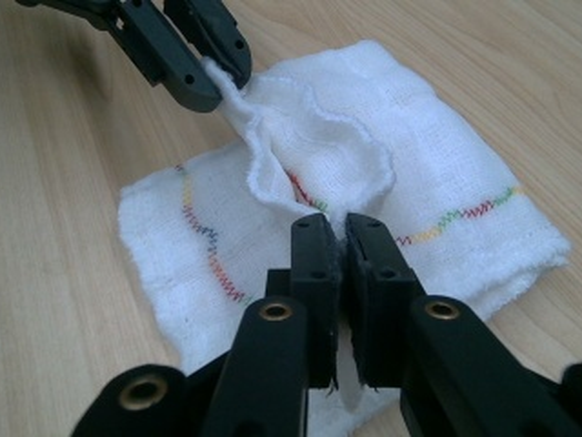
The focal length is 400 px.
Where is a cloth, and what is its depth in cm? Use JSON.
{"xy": [353, 144], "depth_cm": 11.4}
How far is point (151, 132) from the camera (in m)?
0.206
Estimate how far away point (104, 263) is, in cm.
16.7
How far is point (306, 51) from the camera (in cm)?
24.5
